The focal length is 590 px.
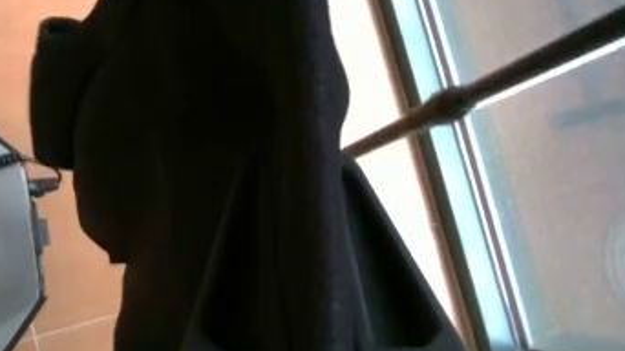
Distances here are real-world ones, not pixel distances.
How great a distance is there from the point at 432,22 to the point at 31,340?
44.19 inches

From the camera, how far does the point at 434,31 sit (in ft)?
4.67

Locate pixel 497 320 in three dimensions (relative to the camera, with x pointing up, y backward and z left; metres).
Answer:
(-0.340, -1.412, -0.428)

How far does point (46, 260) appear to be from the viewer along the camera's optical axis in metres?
1.14

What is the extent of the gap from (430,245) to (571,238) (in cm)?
30.6

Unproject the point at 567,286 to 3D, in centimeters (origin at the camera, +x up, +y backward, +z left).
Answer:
(-23.7, -130.5, -53.9)

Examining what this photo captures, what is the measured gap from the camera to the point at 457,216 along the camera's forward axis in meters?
1.41

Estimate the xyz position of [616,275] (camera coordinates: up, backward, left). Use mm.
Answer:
(-194, -1198, -587)

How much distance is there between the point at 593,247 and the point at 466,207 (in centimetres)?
28.3

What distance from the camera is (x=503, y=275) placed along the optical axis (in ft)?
4.73

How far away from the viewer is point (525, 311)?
1.42 meters

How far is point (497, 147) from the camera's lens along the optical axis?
145.1 cm

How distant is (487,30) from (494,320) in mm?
662

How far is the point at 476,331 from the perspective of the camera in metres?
1.41

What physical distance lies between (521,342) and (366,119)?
636mm

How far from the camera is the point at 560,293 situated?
4.354ft

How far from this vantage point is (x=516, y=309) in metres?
1.43
